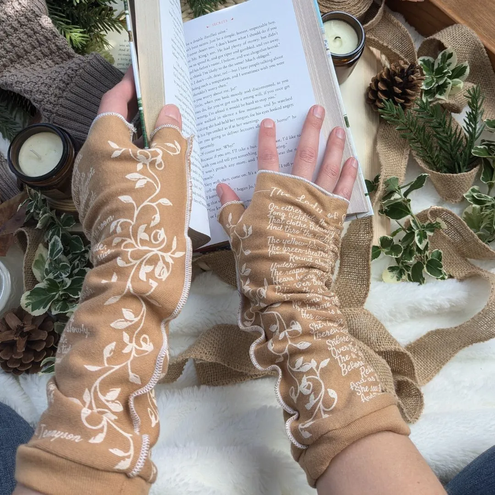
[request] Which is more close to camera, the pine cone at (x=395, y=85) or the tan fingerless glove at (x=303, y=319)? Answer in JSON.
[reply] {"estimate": "tan fingerless glove"}
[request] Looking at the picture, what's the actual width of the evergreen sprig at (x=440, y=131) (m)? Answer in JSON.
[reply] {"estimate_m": 0.093}
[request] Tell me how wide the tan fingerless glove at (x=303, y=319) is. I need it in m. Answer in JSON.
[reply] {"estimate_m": 0.087}
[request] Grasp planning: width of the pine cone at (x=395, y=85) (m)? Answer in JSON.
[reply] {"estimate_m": 0.062}
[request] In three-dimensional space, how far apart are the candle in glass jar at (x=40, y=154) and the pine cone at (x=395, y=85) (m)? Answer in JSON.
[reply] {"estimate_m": 0.362}
